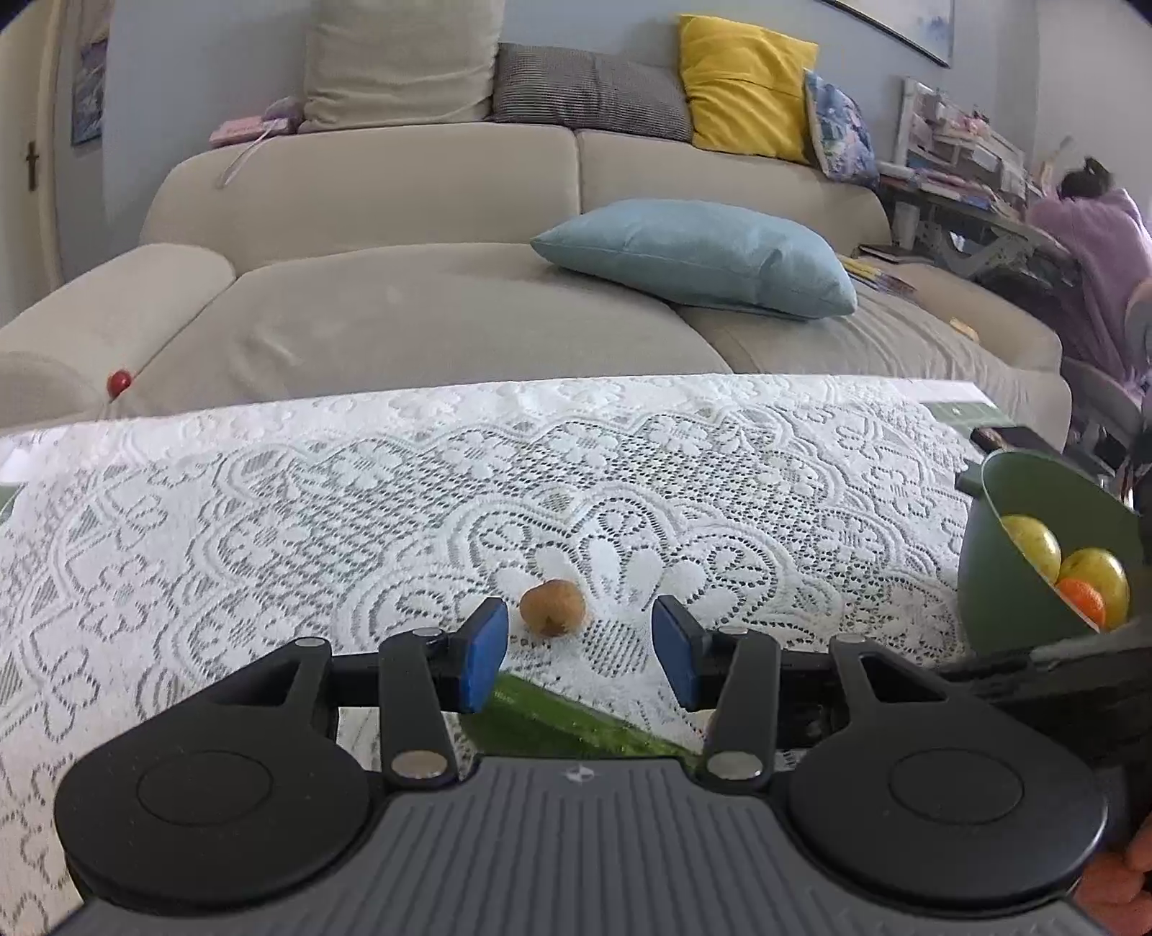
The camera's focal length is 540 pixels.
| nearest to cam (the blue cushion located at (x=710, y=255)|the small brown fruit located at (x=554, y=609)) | The small brown fruit |
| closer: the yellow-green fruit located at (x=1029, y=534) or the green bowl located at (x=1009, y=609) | The green bowl |
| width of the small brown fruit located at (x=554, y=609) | 2.8 centimeters |
